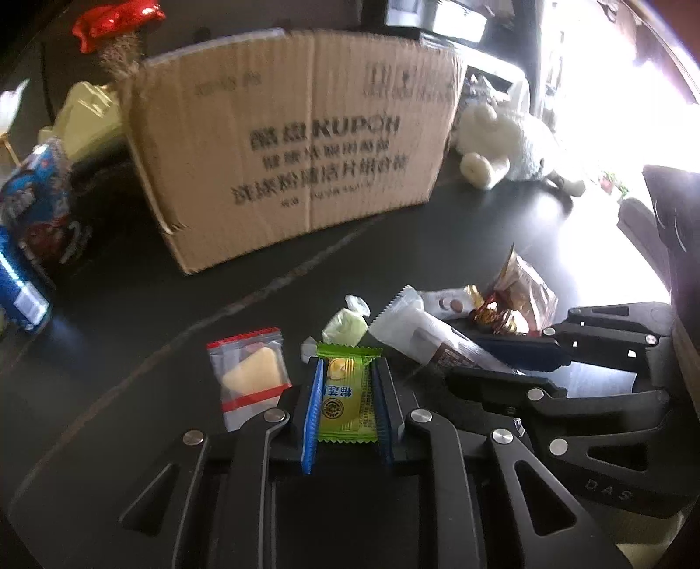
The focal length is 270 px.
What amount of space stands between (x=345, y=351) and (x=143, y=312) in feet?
0.496

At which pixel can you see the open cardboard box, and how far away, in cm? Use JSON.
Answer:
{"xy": [298, 149], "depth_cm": 14.4}

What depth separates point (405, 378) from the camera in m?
0.145

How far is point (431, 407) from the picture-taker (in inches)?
5.33

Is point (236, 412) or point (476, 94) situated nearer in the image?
point (236, 412)

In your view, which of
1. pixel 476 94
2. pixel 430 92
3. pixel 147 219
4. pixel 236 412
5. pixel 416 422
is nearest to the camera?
pixel 416 422

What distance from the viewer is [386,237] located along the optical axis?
8.47 inches

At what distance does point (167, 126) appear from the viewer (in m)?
0.091

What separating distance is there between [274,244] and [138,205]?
0.170m

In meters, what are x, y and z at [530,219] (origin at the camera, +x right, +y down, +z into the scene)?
(0.226, -0.097, 0.264)

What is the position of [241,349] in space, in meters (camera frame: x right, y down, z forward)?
(-0.059, 0.029, 0.140)

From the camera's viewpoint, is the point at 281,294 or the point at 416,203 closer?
the point at 281,294

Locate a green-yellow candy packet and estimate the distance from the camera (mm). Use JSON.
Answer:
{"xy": [348, 398], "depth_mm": 119}

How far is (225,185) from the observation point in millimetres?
138

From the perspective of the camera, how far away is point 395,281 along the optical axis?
0.188 metres

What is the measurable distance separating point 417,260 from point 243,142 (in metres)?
0.148

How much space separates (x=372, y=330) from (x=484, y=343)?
63mm

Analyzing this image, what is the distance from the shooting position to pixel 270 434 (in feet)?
0.231

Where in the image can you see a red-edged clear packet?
[247,381]

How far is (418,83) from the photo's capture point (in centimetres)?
13.4

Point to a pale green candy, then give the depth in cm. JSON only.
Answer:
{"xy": [346, 326], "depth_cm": 15.1}
